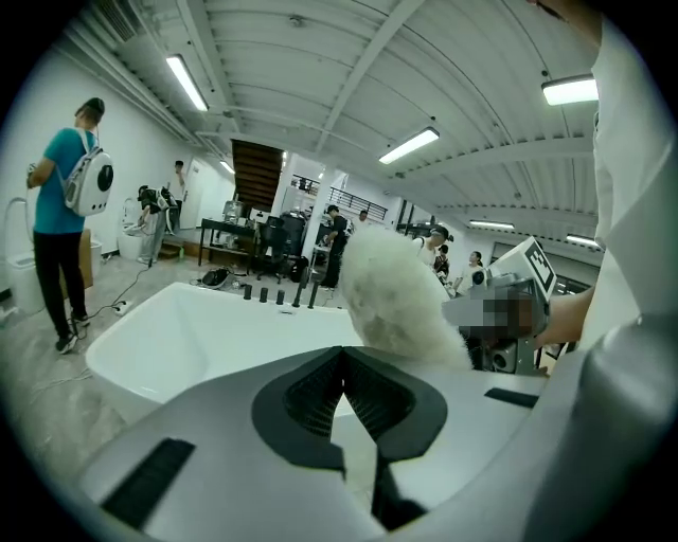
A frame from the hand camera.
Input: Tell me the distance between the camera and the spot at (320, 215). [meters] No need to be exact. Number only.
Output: 3.2
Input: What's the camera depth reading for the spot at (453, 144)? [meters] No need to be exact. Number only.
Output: 1.7
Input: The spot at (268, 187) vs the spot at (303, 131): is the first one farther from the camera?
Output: Yes.
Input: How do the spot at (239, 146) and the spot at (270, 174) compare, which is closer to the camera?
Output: spot at (239, 146)
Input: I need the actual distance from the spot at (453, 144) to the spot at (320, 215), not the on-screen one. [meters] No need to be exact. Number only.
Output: 2.7
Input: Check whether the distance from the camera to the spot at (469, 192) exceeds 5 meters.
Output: No.
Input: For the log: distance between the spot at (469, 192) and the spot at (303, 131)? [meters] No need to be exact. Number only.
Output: 3.6
